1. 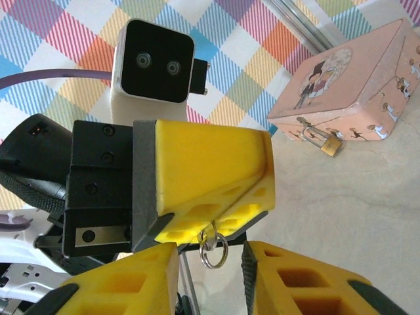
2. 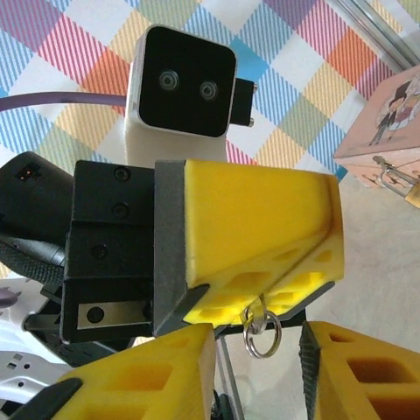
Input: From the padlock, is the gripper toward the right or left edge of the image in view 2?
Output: left
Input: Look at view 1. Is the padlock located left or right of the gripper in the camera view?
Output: right
